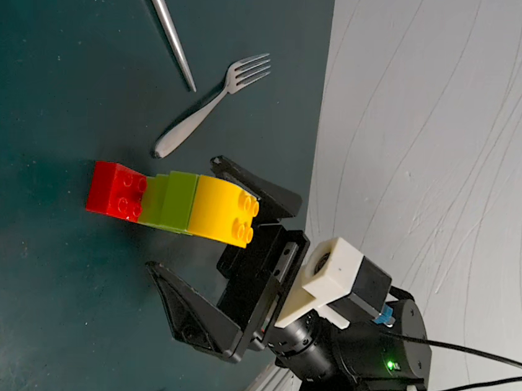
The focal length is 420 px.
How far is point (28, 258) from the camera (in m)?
0.239
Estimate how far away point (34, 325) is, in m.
0.251
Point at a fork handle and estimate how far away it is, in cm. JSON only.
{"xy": [170, 140], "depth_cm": 34.3}
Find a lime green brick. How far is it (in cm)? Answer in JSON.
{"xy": [170, 192], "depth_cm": 24.5}
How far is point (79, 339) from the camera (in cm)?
28.8
